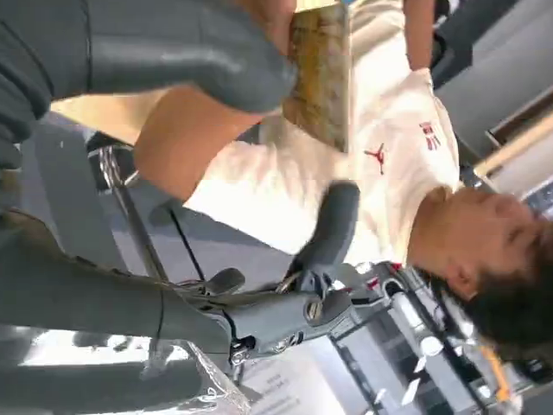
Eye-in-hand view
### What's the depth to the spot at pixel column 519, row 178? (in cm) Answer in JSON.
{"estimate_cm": 202.1}

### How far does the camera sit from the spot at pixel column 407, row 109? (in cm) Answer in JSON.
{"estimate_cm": 65.1}

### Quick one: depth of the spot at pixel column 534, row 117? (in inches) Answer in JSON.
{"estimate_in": 75.4}

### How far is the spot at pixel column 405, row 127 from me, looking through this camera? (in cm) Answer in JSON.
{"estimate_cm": 64.1}

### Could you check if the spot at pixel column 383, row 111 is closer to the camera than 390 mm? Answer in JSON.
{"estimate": false}

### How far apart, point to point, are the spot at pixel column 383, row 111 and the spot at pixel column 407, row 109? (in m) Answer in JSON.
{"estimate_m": 0.046}

